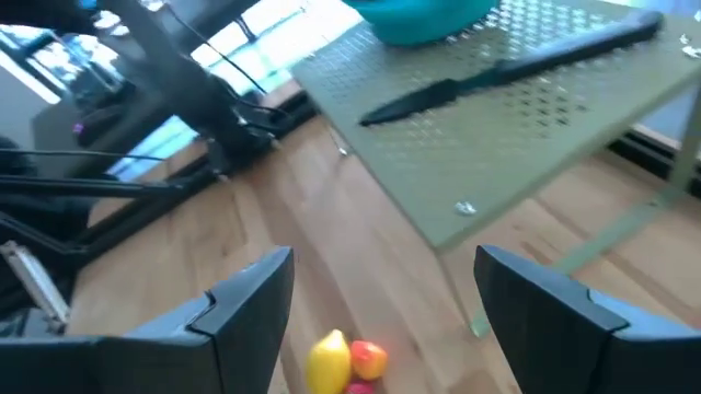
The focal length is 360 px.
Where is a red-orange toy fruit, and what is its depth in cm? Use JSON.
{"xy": [368, 355], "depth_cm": 30.7}
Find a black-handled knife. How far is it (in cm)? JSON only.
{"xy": [636, 29], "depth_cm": 23.2}
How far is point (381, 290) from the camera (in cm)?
37.0
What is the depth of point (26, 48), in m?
2.721
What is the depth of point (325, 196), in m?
0.489
